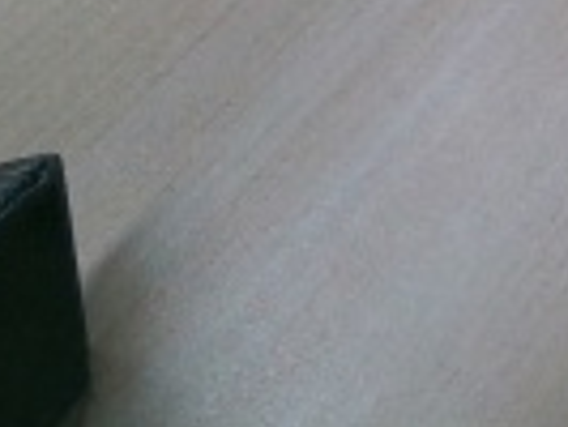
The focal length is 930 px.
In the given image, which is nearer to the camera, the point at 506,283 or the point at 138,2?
the point at 506,283

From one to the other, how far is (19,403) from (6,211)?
0.053 ft

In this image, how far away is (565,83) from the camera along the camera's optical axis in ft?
0.364

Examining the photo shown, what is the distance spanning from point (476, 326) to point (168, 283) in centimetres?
3.5

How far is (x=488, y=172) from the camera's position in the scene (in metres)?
0.108

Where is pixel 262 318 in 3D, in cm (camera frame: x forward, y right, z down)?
(10.6, -0.2, 1.1)

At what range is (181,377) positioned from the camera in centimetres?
10.5

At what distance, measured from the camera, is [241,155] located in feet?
0.375

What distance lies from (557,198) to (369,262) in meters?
0.023

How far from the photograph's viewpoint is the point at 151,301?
0.109 m

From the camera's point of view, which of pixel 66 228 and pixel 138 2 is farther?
pixel 138 2

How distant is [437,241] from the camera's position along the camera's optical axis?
0.106 metres

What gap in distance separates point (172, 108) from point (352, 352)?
0.038 meters

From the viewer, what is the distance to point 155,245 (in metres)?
0.112

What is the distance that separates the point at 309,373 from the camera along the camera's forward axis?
103 mm

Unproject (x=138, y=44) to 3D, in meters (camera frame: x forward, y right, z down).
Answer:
(0.122, -0.018, -0.022)

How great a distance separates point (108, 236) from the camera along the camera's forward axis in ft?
0.370

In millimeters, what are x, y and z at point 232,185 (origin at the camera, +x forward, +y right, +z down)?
(113, -6, -3)
